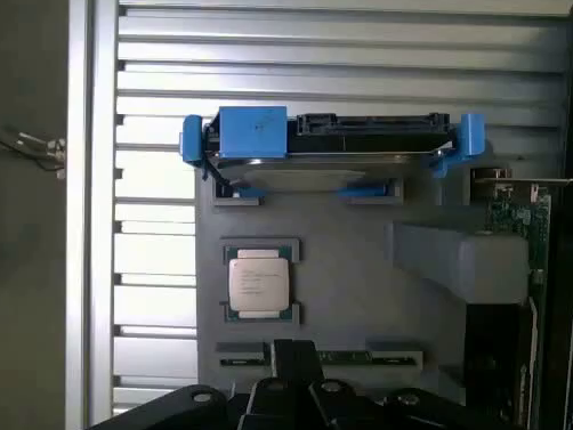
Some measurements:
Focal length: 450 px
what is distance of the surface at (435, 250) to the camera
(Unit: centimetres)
24.2 cm.
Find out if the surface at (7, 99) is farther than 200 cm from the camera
No.
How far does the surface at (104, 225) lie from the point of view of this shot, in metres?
0.329 m.
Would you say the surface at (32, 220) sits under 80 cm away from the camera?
No.
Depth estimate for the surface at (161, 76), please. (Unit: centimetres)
33.1 cm.
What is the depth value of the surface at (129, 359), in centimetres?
33.2 cm.
